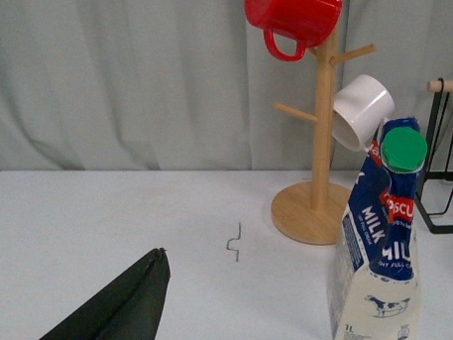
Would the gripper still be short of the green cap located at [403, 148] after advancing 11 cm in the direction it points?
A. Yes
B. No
A
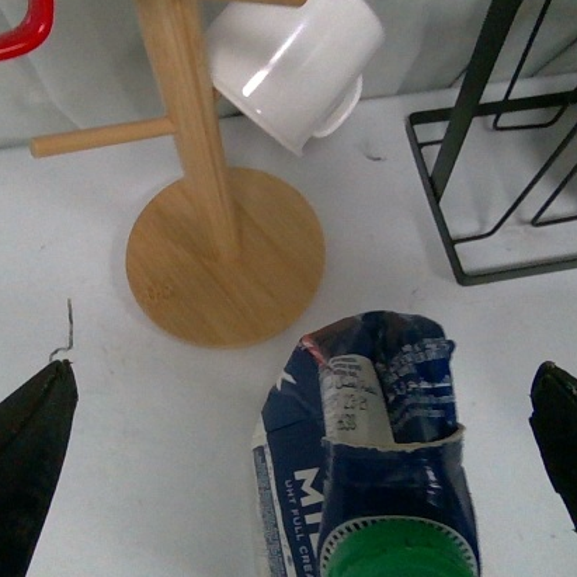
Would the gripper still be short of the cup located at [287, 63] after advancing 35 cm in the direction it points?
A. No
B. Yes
A
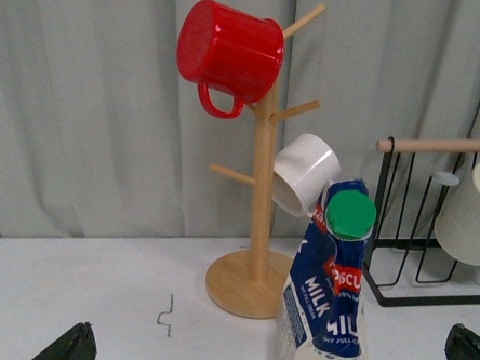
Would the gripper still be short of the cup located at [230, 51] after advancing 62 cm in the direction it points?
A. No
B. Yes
A
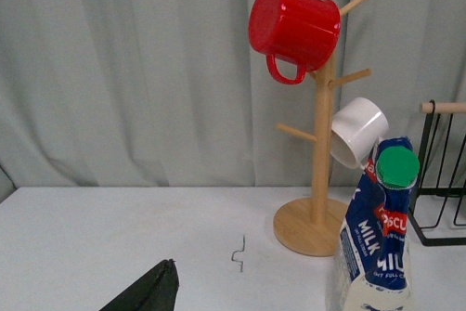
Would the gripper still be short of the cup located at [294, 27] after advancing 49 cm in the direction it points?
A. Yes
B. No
B
